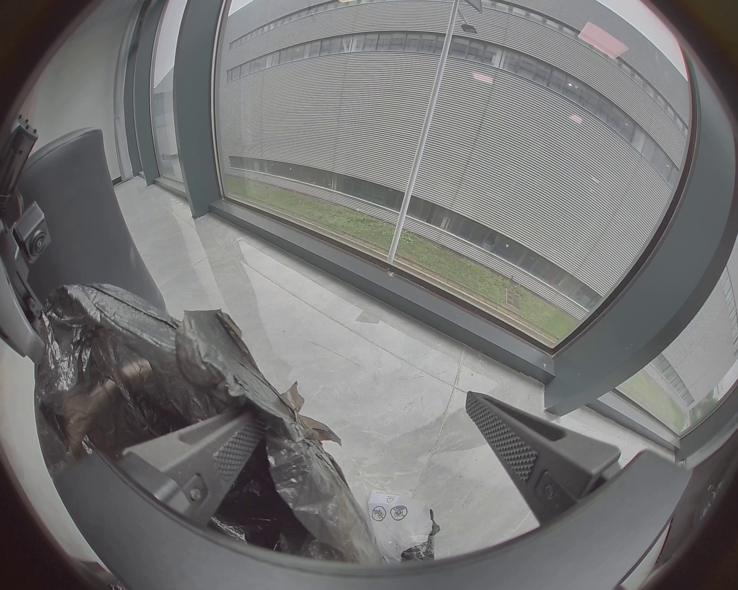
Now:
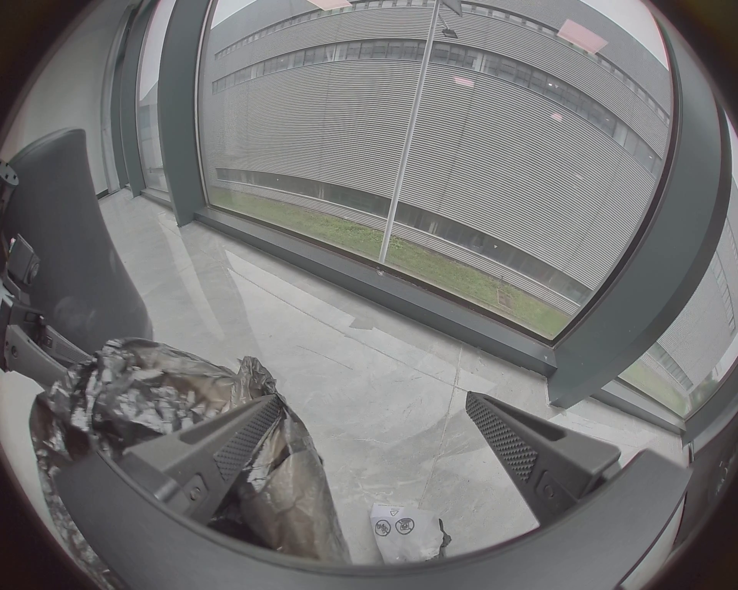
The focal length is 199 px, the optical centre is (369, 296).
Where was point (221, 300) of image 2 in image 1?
[236, 294]
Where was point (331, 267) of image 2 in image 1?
[343, 266]
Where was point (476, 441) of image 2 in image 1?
[471, 440]
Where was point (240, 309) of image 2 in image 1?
[255, 304]
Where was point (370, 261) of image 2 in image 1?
[381, 261]
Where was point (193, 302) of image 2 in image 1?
[210, 295]
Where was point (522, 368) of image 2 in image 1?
[521, 373]
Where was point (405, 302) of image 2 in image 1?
[413, 303]
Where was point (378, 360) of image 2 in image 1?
[384, 358]
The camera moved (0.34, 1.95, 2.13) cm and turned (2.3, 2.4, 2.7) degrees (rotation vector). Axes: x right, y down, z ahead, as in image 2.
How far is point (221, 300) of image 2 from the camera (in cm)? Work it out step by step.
In image 1: (236, 294)
Lens distortion: too large to triangulate
Depth ≈ 41.6 cm
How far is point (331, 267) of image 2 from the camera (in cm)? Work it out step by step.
In image 1: (343, 266)
Lens distortion: small
Corrected for the turn = (343, 266) rotated by (-2.3, -2.4, -2.7) degrees = (333, 275)
Shift in y = 275 - 267 = 8 px, too small to triangulate
Depth ≈ 50.3 cm
